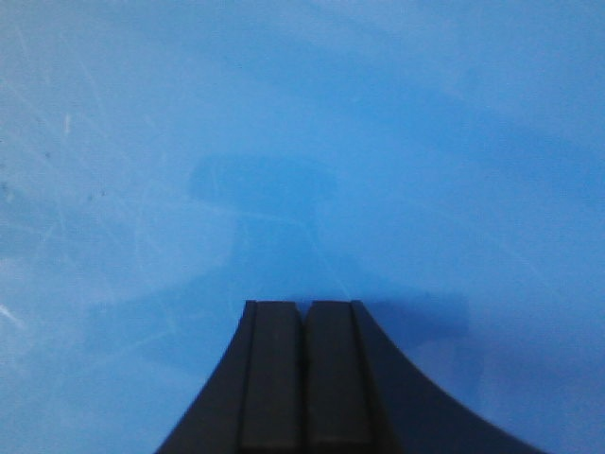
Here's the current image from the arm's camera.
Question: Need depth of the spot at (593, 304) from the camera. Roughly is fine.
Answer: About 13cm from the camera.

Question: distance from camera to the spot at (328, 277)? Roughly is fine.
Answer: 13cm, roughly.

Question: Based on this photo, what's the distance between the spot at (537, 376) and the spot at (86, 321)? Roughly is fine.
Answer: It comes to 12cm.

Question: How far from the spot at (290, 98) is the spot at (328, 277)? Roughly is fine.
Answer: That's roughly 5cm.

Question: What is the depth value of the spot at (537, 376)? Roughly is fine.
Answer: Somewhere near 13cm.

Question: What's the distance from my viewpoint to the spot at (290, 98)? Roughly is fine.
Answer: Estimated at 13cm.

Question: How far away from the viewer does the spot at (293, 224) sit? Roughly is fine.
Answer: About 13cm from the camera.

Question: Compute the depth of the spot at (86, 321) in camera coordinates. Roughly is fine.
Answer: It's 13cm away.

